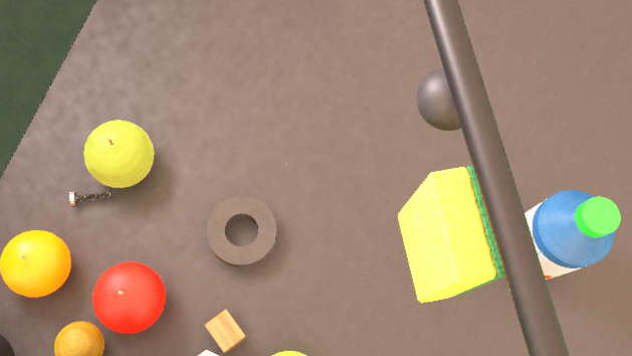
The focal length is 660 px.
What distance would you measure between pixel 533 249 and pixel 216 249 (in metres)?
0.342

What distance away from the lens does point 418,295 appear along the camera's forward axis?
0.456 m

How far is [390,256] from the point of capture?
642 millimetres

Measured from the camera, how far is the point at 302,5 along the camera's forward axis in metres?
0.715

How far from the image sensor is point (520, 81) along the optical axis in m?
0.705

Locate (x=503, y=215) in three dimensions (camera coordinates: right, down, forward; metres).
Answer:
(0.098, 0.020, 0.345)

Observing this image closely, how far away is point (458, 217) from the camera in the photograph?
14.74 inches

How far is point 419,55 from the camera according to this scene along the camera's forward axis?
0.706 metres

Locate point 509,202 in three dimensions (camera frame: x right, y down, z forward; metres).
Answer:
(0.101, 0.013, 0.346)

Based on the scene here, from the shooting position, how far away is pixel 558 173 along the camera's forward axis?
26.69 inches

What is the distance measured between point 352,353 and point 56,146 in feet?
1.165

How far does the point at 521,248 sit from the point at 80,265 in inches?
17.15

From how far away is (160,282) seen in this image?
0.584 m

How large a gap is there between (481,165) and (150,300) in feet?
1.096
